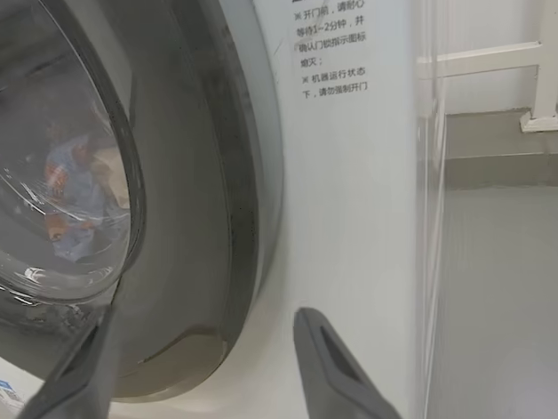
Query: Calculate the distance from the notice seen at [328, 40] to point [259, 89].
1: 3.4 cm
2: 1.6 cm
3: 0.8 cm
4: 0.4 cm
Result: 1: 3.4 cm
Query: Calculate the distance from point [402, 135] to point [220, 138].
1: 8.0 cm
2: 16.2 cm
Result: 1: 8.0 cm
Query: Calculate the distance from point [385, 62] to point [300, 116].
1: 2.2 cm
2: 1.2 cm
3: 0.6 cm
4: 4.1 cm
Result: 4: 4.1 cm
Query: Calculate the distance from point [514, 68] to point [5, 224].
1: 337.5 cm
2: 173.5 cm
3: 89.1 cm
4: 656.8 cm
Result: 3: 89.1 cm
Query: Distance of the notice seen at [328, 40] from the lens?
1: 37.1 cm
2: 19.3 cm
Result: 2: 19.3 cm
Query: What distance separates point [300, 116] from the camera?
1: 6.8 cm
2: 12.0 cm
3: 21.2 cm
4: 3.8 cm
Result: 3: 21.2 cm
Query: what is distance of point [385, 62] to the camera
1: 12.0 cm
2: 19.3 cm
3: 7.5 cm
4: 4.7 cm
Result: 2: 19.3 cm
